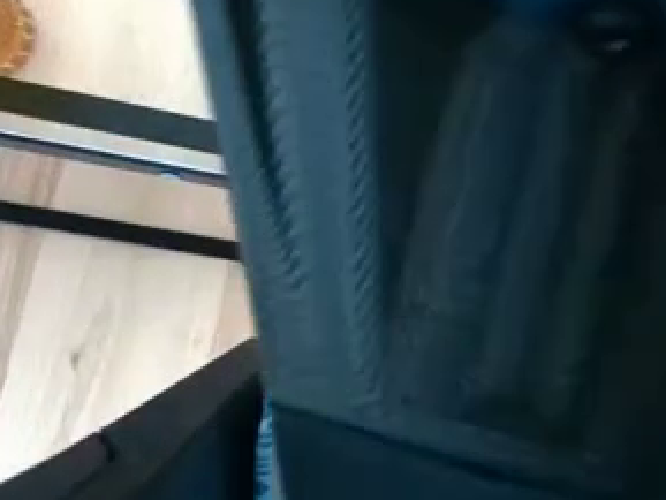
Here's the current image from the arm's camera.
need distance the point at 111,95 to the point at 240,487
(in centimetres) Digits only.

21.2

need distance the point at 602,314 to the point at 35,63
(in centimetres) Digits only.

26.2

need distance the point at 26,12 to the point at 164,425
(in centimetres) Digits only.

23.3

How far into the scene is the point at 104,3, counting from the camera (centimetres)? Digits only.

27.9

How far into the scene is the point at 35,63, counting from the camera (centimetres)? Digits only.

27.2

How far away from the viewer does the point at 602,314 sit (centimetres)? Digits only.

5.0

